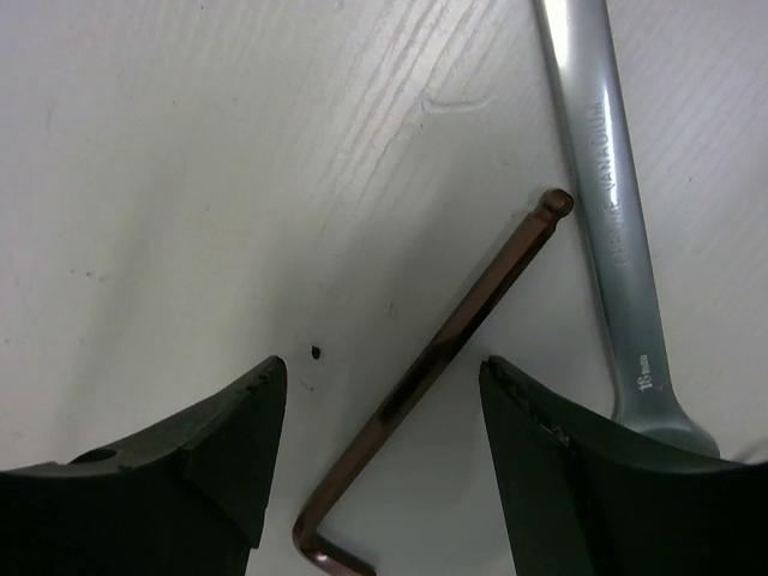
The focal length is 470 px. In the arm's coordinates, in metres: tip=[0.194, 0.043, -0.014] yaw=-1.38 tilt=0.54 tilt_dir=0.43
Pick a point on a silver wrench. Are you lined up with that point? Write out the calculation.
Silver wrench: pixel (574, 27)
Going straight down, the gripper lands at: (384, 360)
Offset right in the picture ≈ 0.049 m
Offset up in the picture ≈ 0.093 m
Picture right, in the arm's axes = (cos(yaw), sin(yaw)) = (cos(-1.38), sin(-1.38)) = (0.190, -0.982)
Picture up, in the arm's axes = (-sin(yaw), cos(yaw)) = (0.982, 0.190)
Move = offset right × picture right + offset up × picture up = 0.049 × (0.190, -0.982) + 0.093 × (0.982, 0.190) = (0.101, -0.030) m
Goal = tip + move = (0.194, 0.043) + (0.101, -0.030) = (0.295, 0.013) m
Distance to move = √(0.101² + (-0.030)²) = 0.105 m
Lined up (within 0.02 m)? 0.105 ≥ 0.02, so no
